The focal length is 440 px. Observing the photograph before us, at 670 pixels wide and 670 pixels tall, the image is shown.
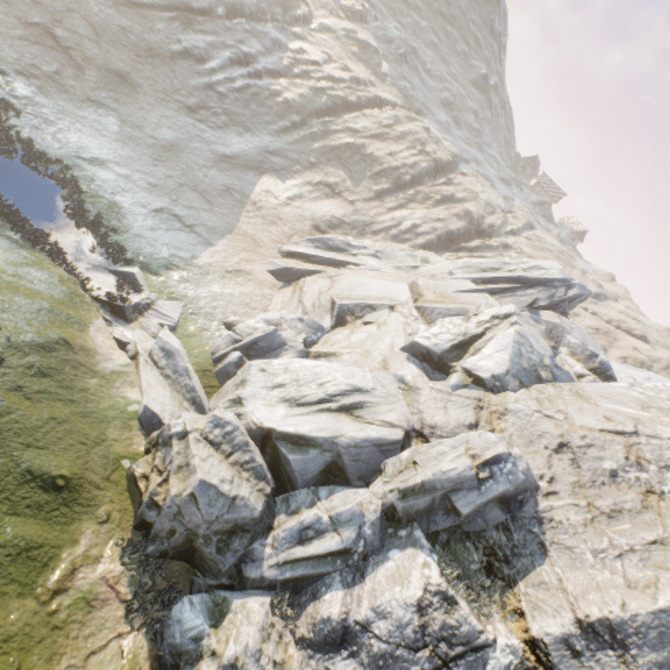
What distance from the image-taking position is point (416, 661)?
377 inches

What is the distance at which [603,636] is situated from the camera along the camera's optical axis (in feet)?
30.8

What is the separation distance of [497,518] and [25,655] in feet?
34.4

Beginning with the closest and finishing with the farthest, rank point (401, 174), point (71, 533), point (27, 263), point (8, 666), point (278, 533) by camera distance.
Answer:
point (8, 666) < point (71, 533) < point (278, 533) < point (27, 263) < point (401, 174)

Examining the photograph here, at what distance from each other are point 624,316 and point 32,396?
151 ft

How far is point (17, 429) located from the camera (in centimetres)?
1015

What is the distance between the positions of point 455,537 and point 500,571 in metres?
1.30

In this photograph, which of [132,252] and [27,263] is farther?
[132,252]

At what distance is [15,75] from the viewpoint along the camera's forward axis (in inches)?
845

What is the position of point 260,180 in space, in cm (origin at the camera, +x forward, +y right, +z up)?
(2973, -505, 1065)

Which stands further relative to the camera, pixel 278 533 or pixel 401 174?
pixel 401 174

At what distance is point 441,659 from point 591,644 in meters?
3.20

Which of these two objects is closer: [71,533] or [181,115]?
[71,533]

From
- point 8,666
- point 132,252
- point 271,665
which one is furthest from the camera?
point 132,252

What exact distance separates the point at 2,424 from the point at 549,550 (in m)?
13.4

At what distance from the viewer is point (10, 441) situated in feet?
32.4

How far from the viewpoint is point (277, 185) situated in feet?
99.7

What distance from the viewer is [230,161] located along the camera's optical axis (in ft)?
94.5

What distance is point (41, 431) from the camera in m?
10.6

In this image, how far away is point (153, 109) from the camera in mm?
27187

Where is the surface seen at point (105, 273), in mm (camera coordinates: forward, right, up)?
(17554, -9104, 2499)

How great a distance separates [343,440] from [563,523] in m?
6.36

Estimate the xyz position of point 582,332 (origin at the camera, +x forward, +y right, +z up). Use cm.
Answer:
(2042, 1179, 13)
